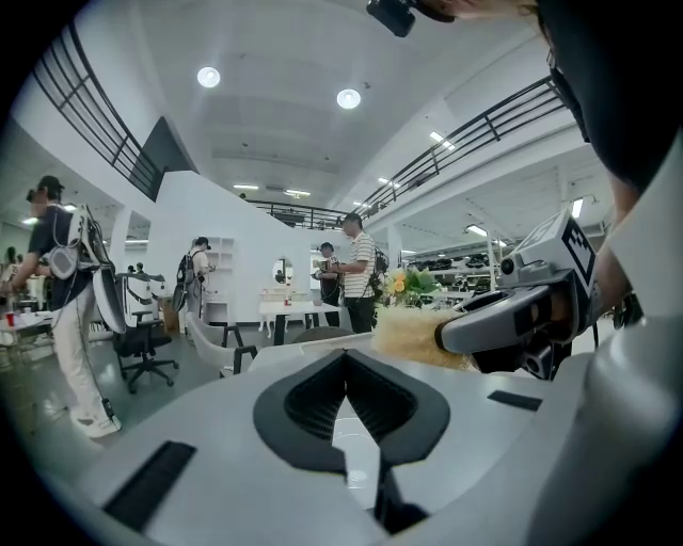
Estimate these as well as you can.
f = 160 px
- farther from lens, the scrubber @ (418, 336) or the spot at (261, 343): spot at (261, 343)
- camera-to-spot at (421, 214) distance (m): 3.23
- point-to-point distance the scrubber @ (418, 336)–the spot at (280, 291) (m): 3.58
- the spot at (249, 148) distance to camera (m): 4.27
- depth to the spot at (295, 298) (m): 3.34
